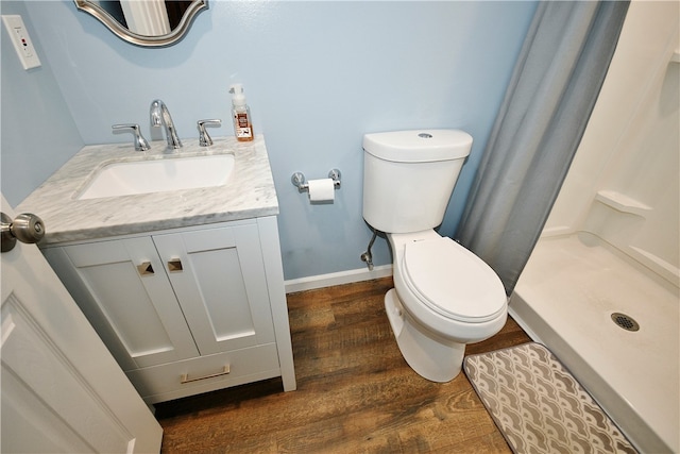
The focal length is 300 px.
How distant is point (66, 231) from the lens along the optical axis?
2.18 feet

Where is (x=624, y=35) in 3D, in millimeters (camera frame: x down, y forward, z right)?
(-823, 1300, 1224)

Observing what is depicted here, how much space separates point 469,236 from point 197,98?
133 centimetres

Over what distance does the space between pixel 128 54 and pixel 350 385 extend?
1409 millimetres

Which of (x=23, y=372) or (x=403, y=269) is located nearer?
(x=23, y=372)

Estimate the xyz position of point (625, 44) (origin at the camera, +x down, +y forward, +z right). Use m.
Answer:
(-0.80, 1.32, 1.25)

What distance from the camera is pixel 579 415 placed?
1112 millimetres

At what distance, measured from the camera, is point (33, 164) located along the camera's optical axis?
83cm

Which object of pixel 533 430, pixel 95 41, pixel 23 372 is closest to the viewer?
pixel 23 372

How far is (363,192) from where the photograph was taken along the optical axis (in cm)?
136

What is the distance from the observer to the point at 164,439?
42.1 inches

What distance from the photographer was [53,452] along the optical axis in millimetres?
566

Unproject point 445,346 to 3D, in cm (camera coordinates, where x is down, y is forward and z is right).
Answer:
(46, 118, 41)

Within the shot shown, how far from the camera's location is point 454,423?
43.7 inches

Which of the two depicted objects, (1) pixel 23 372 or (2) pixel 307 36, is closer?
(1) pixel 23 372

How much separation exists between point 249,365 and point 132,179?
756 mm

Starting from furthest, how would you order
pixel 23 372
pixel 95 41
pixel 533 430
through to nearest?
pixel 533 430
pixel 95 41
pixel 23 372

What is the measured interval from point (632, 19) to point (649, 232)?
1030mm

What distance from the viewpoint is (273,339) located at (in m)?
1.02

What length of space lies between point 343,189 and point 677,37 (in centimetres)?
162

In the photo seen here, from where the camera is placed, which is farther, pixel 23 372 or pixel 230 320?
pixel 230 320

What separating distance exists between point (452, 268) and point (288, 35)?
39.2 inches

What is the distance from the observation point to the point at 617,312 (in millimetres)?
1430
